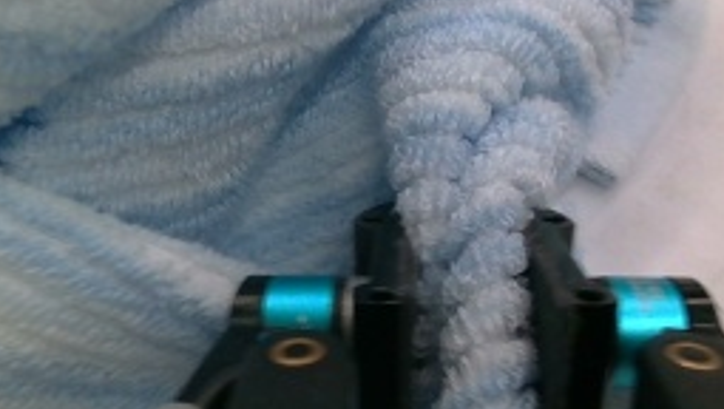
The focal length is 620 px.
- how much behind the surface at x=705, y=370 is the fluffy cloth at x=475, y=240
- 23 mm.
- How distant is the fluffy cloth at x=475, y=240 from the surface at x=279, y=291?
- 28 mm.
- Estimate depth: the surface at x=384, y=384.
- 77 mm.
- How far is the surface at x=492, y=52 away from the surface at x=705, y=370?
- 52 mm.
